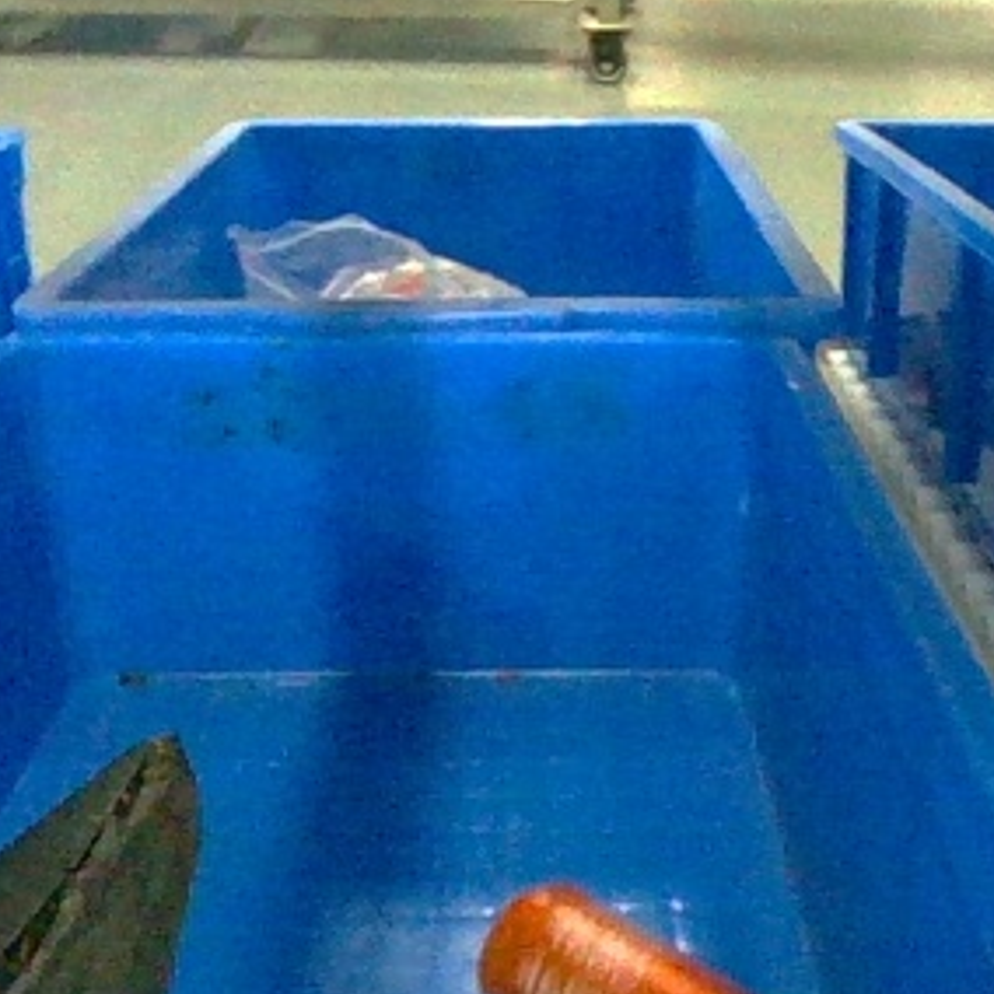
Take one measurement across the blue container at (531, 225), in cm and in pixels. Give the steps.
Real span ≈ 34.0 cm
Opposite edges: (125, 221), (790, 229)
Span in pixels = √((790 − 125)² + (229 − 221)²) = 665 px
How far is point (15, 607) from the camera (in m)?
0.531
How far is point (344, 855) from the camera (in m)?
0.529
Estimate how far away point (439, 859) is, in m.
0.525
